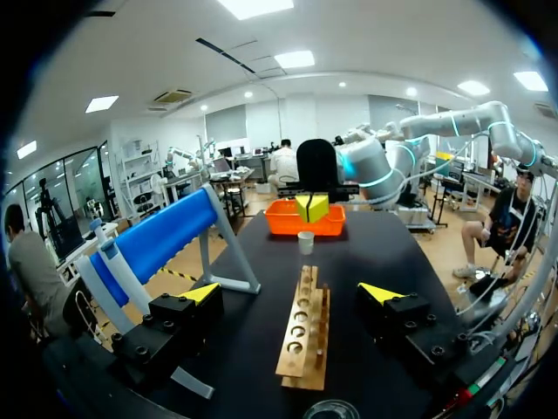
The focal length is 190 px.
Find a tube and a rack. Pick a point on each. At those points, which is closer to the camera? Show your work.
Tube: pixel (305, 243), depth ≈ 56.9 cm
Rack: pixel (300, 336), depth ≈ 24.1 cm
Comparison: 24.1 < 56.9
Closer to the camera: rack
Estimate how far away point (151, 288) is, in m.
1.400
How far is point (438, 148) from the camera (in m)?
4.053
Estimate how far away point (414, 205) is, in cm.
201.0
